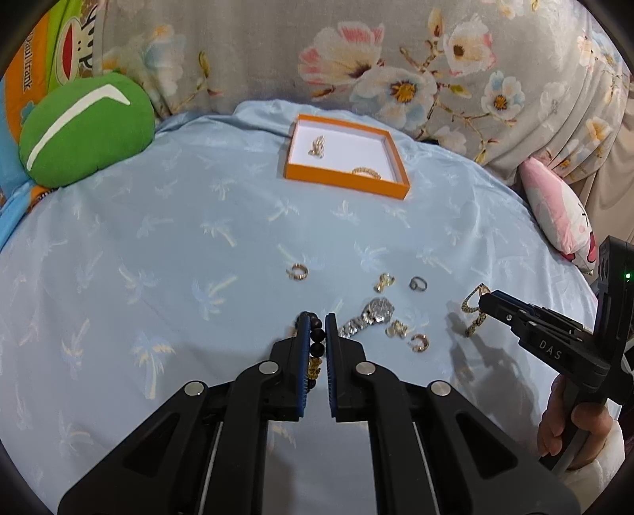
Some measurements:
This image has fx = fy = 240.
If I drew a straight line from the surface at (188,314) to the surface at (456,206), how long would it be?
About 473 millimeters.
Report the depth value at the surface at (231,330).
The depth is 180 millimeters.
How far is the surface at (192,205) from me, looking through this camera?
That's 282 millimeters.
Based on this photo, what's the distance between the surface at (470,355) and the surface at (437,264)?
I'd say 128 millimeters.
